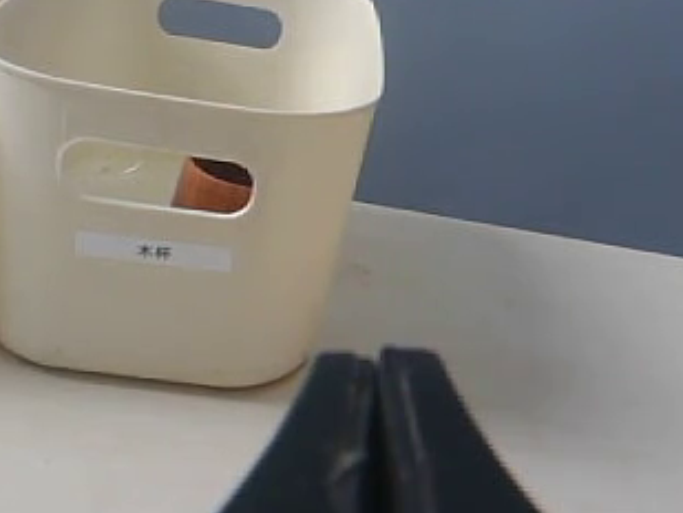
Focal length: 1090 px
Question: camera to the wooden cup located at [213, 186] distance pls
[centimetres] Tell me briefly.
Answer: The wooden cup located at [213, 186] appears at a camera distance of 50.9cm.

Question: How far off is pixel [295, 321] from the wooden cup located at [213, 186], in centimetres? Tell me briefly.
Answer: The Euclidean distance from the wooden cup located at [213, 186] to pixel [295, 321] measures 7.4cm.

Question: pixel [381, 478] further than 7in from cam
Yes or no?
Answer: no

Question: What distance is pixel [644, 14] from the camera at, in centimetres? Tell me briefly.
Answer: Pixel [644, 14] sits 92.6cm from the camera.

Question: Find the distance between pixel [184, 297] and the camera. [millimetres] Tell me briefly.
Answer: Relative to the camera, pixel [184, 297] sits at a depth of 474mm.

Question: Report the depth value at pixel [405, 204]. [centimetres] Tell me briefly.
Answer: The estimated depth of pixel [405, 204] from the camera is 103.2cm.

